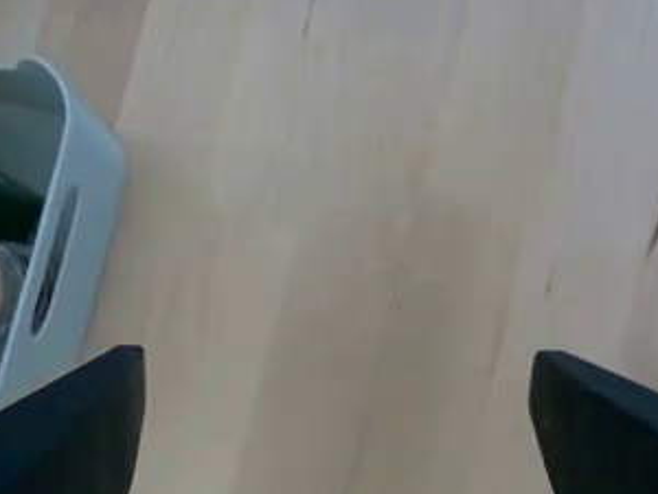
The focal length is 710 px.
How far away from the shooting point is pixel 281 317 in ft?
1.012

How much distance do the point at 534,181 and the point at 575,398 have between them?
0.224m

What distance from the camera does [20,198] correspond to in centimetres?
29.4

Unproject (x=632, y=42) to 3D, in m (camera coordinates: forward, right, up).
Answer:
(0.309, 0.127, 0.086)

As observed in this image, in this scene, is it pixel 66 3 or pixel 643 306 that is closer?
pixel 643 306

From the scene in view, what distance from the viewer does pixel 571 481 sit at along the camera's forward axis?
0.096m

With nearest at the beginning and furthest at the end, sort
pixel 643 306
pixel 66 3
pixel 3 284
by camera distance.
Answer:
pixel 3 284
pixel 643 306
pixel 66 3

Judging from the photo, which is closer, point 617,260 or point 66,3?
point 617,260

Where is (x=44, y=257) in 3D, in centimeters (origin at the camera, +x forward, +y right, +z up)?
(24.2, -10.0, -0.4)

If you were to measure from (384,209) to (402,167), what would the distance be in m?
0.020

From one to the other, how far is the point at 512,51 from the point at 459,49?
0.072 ft

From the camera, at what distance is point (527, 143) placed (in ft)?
1.012

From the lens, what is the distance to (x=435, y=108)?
312mm

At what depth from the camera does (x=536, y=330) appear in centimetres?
30.2

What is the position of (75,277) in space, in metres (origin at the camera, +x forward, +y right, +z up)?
(0.282, -0.104, -0.013)

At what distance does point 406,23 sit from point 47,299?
0.628 ft

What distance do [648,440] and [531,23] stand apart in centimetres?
26.5

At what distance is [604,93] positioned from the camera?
0.308 meters

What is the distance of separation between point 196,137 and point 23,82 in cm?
7.8

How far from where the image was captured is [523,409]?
300 millimetres

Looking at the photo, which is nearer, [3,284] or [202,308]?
[3,284]

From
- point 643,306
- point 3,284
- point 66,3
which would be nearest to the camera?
point 3,284

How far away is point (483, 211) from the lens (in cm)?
30.7
